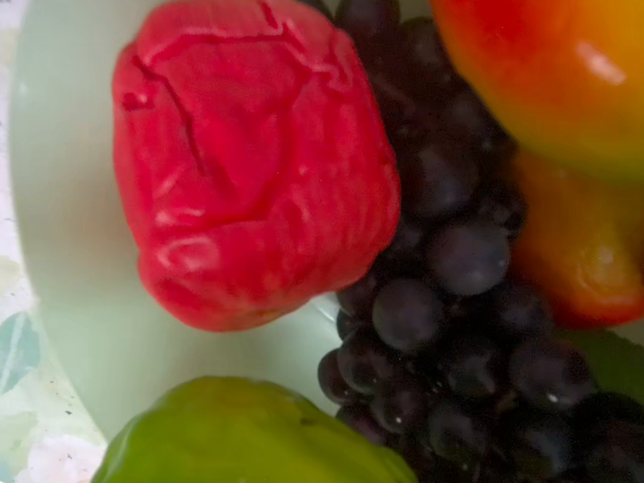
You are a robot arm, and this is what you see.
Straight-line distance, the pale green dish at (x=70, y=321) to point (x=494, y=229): 0.114 m.
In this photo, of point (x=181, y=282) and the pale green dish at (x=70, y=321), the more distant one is the pale green dish at (x=70, y=321).
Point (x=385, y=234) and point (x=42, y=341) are 0.179 m apart.
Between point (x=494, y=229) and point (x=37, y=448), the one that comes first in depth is point (x=494, y=229).
